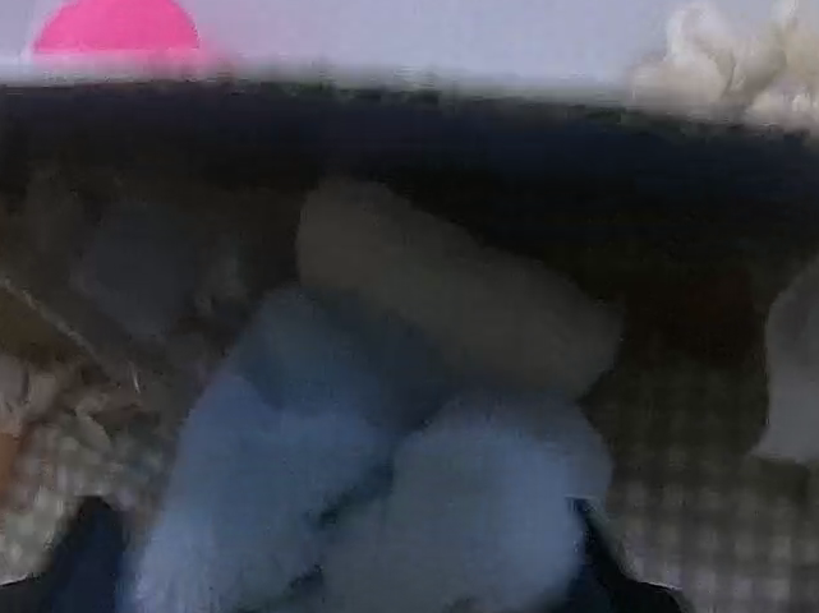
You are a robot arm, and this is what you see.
To fit around the grey roll, the fingers should spread 19 millimetres.
Of the pink heart-shaped soft toy and the grey roll, nearest the camera position is the grey roll.
The cream scrunchie lies at roughly 124 millimetres from the camera.
